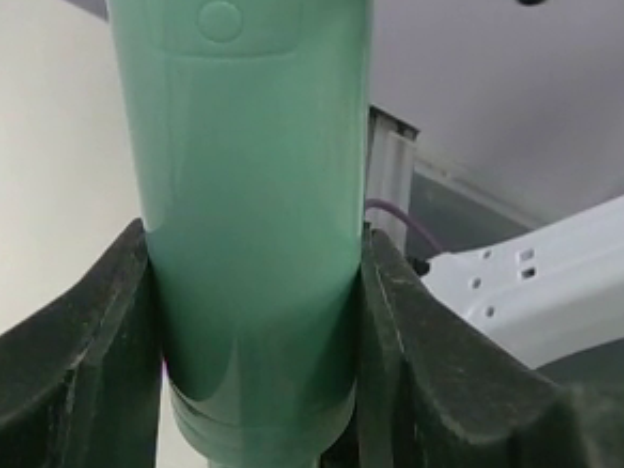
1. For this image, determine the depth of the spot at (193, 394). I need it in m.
0.131 m.
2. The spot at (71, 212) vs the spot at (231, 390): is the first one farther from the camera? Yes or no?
Yes.
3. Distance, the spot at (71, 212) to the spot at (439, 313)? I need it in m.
0.482 m.
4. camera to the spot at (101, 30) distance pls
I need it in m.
0.647 m.
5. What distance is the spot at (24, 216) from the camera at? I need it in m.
0.534 m.
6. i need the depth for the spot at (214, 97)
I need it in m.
0.095 m.
